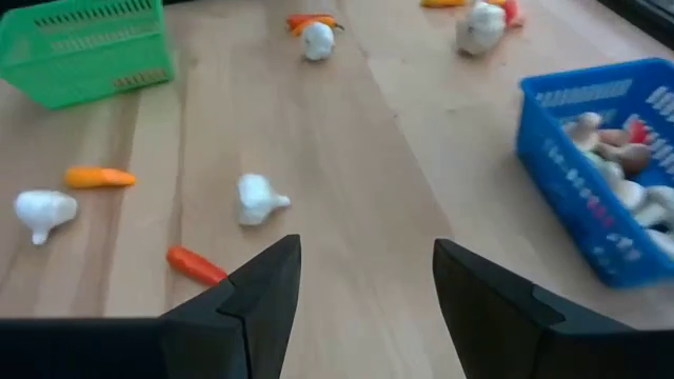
Consider two statements: the garlic bulb near (45, 208) is to the right of the white bulb near (317, 33), and the garlic bulb near (45, 208) is to the left of the white bulb near (317, 33). Which statement fails, the second claim or the first claim?
the first claim
If someone blew on the blue basket near (623, 91) from the side facing the middle of the photo, which way would it drift in the image, left or right?
right
If the white bulb near (317, 33) and the garlic bulb near (45, 208) were both pushed rightward across the camera's view, which of the garlic bulb near (45, 208) or the white bulb near (317, 33) would be in the lead?
the white bulb
For a time-of-flight sensor at the lens, would the white bulb near (317, 33) or the garlic bulb near (45, 208) return its echo earlier? Answer the garlic bulb near (45, 208) or the white bulb near (317, 33).
the garlic bulb
Which of the garlic bulb near (45, 208) or the white bulb near (317, 33) has the larger y coordinate if y increases downward in the image?
the garlic bulb
